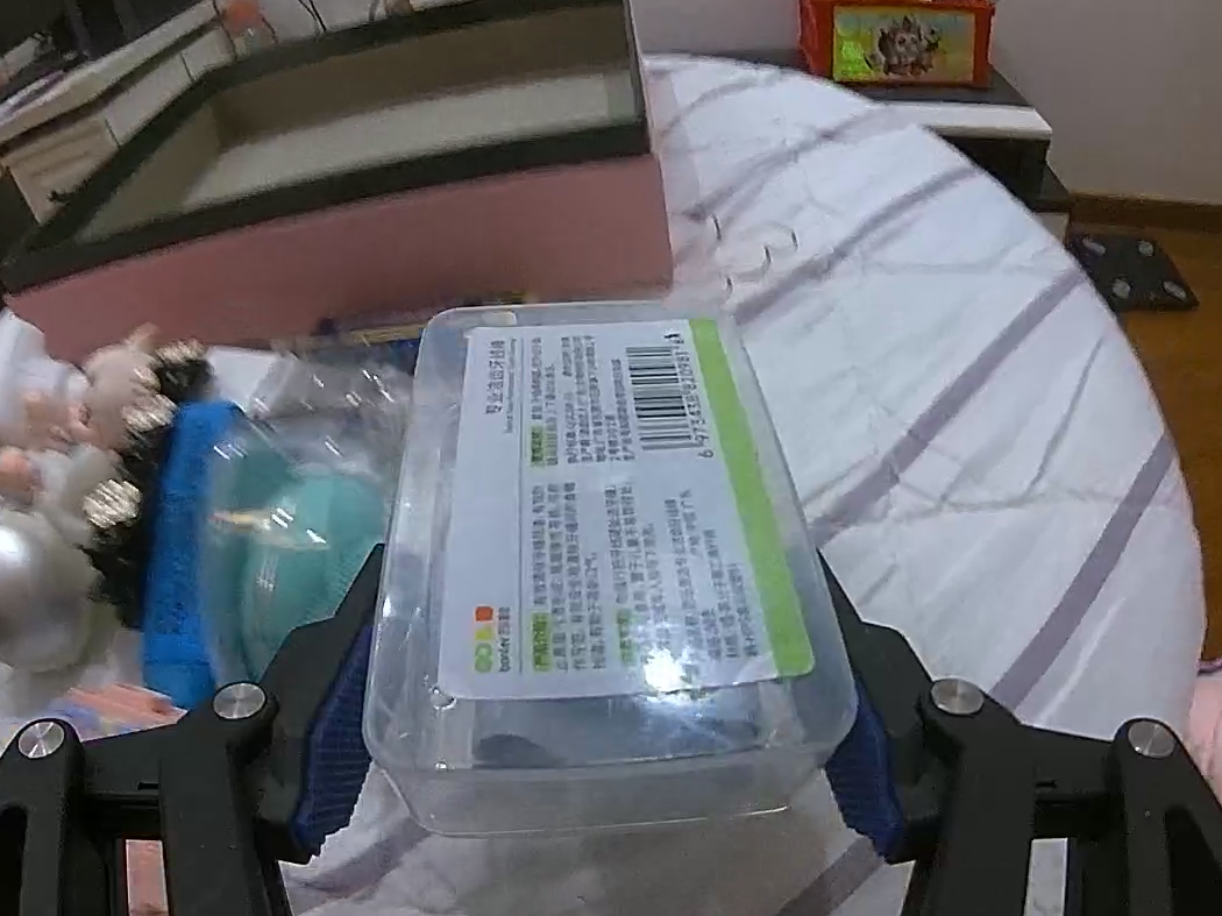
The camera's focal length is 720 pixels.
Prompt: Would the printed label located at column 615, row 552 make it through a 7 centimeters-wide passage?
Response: yep

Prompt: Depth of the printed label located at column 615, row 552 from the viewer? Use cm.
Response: around 9.1 centimeters

